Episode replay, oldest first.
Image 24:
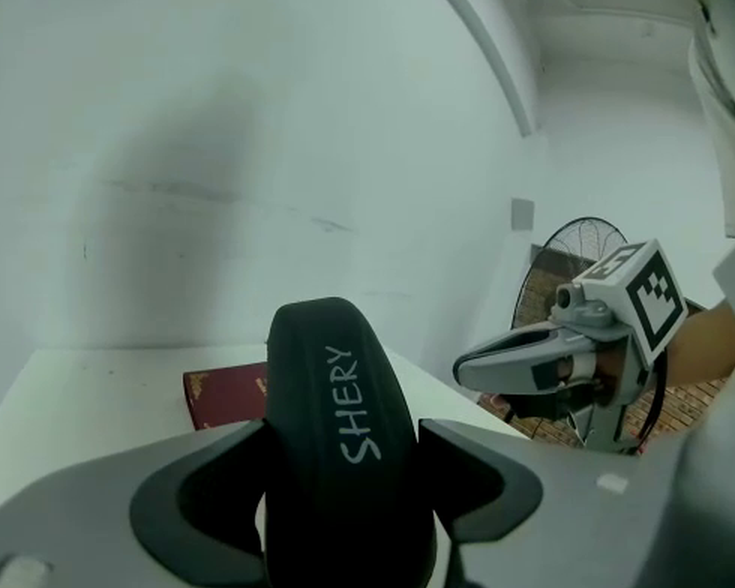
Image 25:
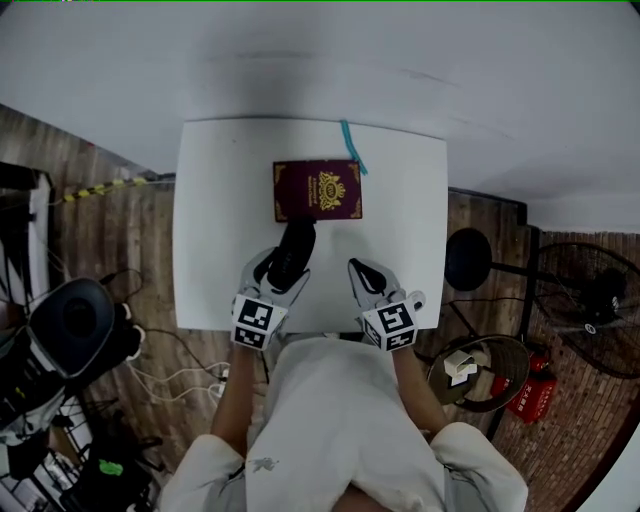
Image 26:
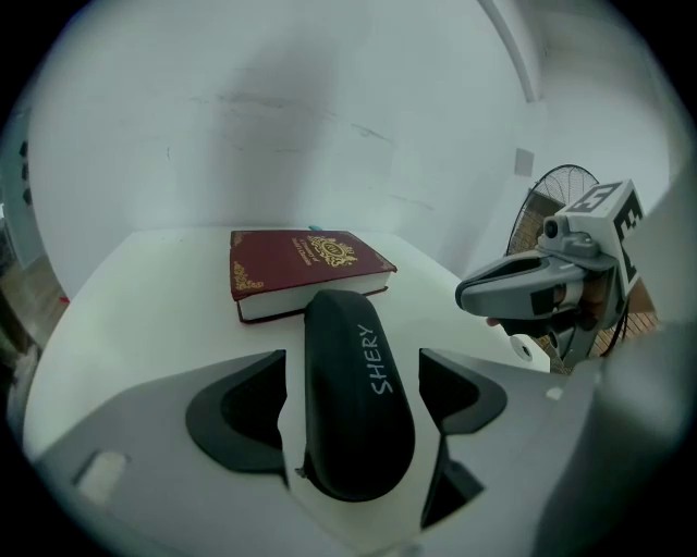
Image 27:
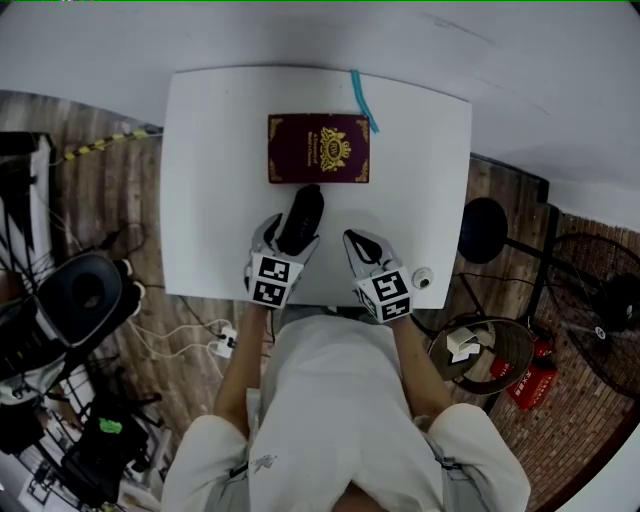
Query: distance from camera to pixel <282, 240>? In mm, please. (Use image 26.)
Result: Approx. 230 mm
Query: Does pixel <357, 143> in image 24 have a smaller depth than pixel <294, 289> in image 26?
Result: No
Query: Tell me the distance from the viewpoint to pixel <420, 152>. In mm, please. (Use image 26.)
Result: Approx. 444 mm
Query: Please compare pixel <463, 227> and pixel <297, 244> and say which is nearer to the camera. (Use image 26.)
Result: Pixel <297, 244>
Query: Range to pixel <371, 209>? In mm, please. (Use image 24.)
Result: Approx. 556 mm
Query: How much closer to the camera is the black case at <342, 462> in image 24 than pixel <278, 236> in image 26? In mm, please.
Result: 160 mm
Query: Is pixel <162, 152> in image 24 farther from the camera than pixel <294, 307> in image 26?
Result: Yes
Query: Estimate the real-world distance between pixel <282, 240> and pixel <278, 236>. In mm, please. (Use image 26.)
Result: Approx. 16 mm
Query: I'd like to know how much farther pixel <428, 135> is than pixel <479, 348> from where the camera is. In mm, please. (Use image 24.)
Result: Approx. 430 mm
